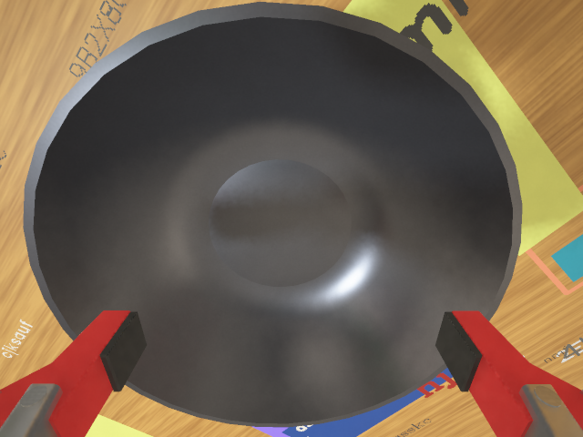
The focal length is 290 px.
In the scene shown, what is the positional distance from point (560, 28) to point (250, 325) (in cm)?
19.4

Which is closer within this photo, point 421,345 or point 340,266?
point 421,345

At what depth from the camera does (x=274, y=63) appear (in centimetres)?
8.9

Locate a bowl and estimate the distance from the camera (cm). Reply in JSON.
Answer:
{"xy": [273, 210], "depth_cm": 14.1}

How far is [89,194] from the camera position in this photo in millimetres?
103

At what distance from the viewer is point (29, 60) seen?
0.12 metres

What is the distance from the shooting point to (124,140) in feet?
0.32

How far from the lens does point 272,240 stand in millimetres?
149

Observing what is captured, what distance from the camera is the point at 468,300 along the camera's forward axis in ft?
0.39

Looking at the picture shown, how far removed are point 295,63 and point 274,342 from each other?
0.14 metres

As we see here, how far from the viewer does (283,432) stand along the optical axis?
0.23m

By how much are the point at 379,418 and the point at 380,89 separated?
9.45 inches

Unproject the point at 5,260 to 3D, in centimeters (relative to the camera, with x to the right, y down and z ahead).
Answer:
(-15.4, 2.3, 15.5)

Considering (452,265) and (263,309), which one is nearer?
(452,265)

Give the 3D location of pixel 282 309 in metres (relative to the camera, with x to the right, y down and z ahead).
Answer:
(-0.005, 0.052, 0.164)

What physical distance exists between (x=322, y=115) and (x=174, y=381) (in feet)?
0.45

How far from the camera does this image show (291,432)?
22.9cm

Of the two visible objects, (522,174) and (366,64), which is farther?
(522,174)
